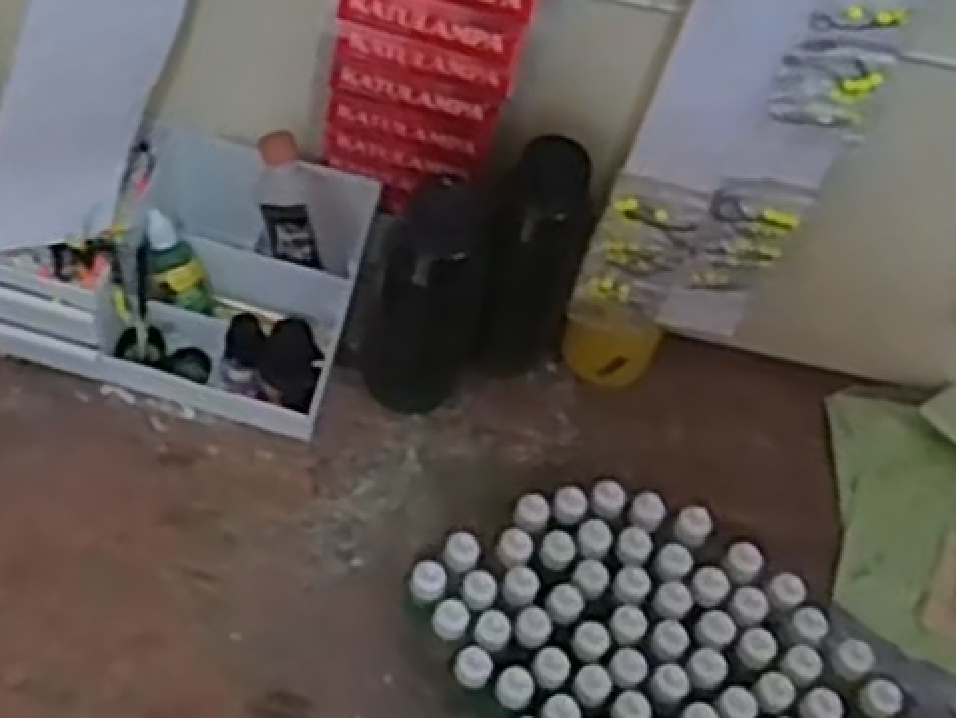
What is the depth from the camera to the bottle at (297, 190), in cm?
84.9
